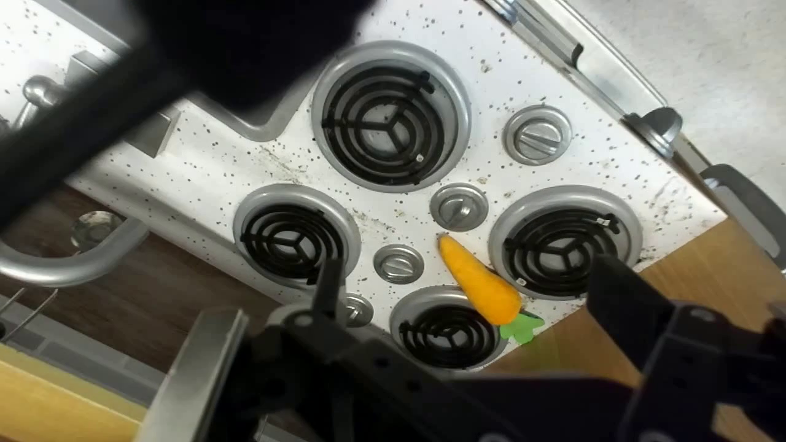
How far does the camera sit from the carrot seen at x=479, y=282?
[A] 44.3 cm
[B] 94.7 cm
A
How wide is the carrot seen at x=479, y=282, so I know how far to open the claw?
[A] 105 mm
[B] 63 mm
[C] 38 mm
C
